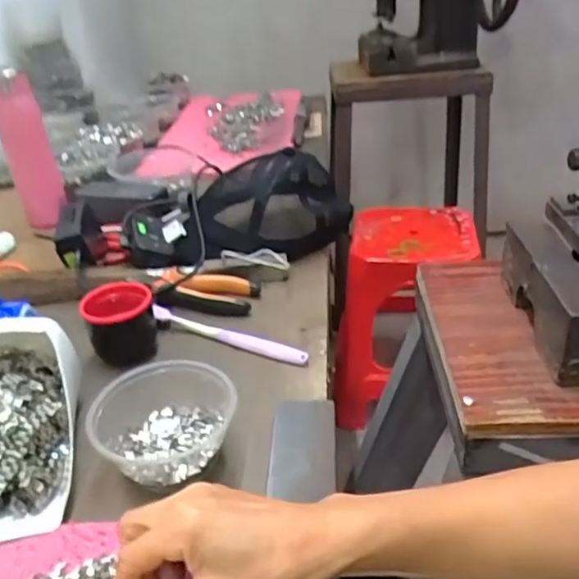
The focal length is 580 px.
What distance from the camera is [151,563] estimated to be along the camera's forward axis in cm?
31.0

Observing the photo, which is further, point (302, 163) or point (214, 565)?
point (302, 163)

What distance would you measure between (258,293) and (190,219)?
0.505ft

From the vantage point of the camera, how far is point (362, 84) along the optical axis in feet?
5.212

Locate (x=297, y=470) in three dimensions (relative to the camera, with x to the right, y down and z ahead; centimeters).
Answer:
(0.6, 13.5, 43.5)

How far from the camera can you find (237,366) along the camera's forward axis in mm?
554

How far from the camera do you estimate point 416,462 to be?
0.925m

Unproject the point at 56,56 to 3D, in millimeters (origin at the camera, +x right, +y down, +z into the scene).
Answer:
(-457, -455, 1140)

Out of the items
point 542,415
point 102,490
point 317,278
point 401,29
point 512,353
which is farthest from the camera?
point 401,29

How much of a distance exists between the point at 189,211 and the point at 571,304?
45.5 cm

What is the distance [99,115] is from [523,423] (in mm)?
1094

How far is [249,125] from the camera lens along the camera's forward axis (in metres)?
1.165

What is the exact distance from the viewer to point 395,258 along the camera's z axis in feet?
4.199

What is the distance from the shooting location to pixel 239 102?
136.7cm

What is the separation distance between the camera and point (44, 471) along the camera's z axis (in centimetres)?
41.9

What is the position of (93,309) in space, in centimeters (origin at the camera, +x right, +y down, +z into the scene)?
(-18.0, 1.8, 53.5)

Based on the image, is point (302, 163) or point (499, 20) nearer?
point (302, 163)

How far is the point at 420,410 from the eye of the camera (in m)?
0.883

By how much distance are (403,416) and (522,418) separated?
38.3 centimetres

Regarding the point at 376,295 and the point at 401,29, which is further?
the point at 401,29

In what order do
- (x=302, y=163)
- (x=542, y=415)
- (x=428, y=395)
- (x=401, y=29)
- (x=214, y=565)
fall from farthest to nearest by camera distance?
(x=401, y=29)
(x=428, y=395)
(x=302, y=163)
(x=542, y=415)
(x=214, y=565)

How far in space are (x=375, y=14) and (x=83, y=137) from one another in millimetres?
1168
